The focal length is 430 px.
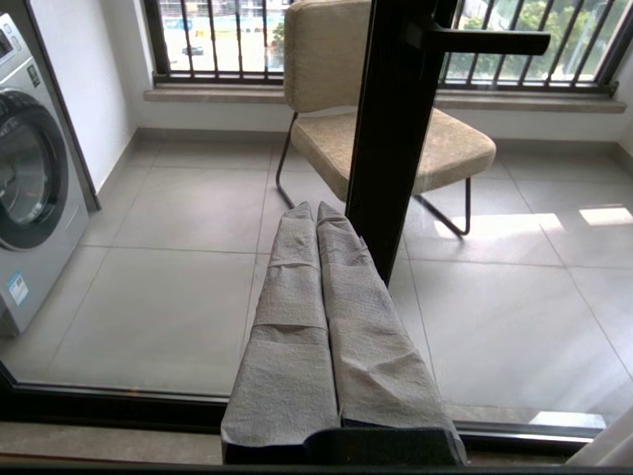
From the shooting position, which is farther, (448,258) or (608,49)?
(608,49)

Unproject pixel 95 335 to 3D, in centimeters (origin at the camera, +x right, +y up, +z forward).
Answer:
(-71.0, -31.8, 132.2)

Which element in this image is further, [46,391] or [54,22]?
[54,22]

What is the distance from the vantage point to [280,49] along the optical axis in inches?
80.79

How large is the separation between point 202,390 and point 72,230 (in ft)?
2.596

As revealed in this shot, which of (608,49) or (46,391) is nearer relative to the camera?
(46,391)

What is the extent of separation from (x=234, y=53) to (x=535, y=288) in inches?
65.49

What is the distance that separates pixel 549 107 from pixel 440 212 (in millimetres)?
793

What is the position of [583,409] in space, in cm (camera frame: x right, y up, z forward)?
(73.8, -47.7, 124.1)

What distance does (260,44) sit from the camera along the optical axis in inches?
80.81

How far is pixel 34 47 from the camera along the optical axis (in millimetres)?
1284

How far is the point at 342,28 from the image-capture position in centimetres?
155.1

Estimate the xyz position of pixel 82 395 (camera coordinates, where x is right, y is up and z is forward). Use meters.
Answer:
(-0.618, -0.419, 1.076)

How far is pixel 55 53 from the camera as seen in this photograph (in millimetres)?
1404

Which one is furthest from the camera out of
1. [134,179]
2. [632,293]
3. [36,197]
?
[134,179]

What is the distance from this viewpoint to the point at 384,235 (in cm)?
63.6

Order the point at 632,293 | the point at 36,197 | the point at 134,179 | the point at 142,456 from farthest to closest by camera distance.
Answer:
the point at 134,179 → the point at 632,293 → the point at 36,197 → the point at 142,456

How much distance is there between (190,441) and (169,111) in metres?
1.594

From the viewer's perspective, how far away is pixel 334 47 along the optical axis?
5.156ft

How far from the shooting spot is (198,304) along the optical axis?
143.7 cm

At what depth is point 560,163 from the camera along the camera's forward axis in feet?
6.941

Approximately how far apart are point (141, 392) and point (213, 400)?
197 millimetres

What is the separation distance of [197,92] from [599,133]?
1936mm
